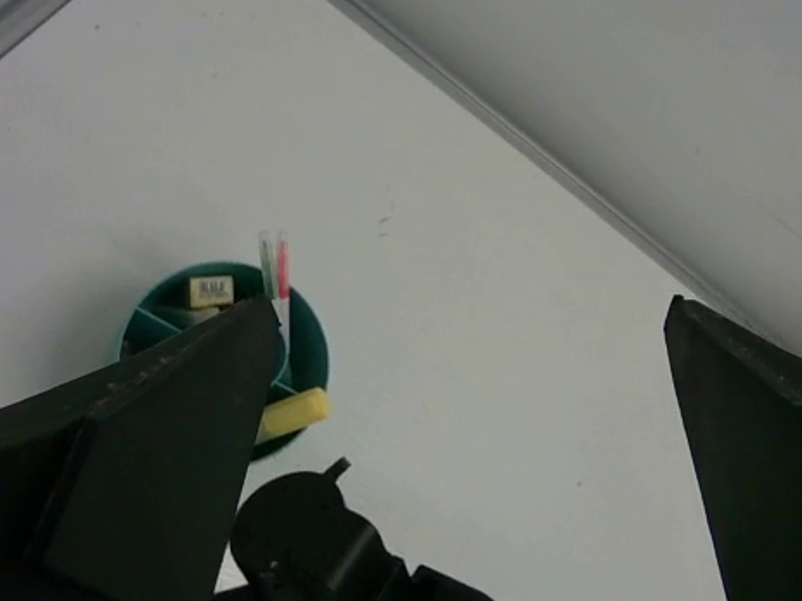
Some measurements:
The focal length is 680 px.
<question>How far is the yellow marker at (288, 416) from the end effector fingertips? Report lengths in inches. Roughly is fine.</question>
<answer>Something like 15 in.</answer>
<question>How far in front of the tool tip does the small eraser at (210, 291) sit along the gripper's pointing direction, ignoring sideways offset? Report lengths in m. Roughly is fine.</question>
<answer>0.21 m.</answer>
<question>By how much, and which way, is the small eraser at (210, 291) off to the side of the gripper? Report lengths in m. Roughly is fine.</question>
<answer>Best guess: 0.21 m left.</answer>
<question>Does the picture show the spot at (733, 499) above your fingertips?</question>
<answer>No.</answer>
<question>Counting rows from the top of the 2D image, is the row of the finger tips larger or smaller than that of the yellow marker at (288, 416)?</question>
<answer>The row number is smaller for the finger tips.</answer>
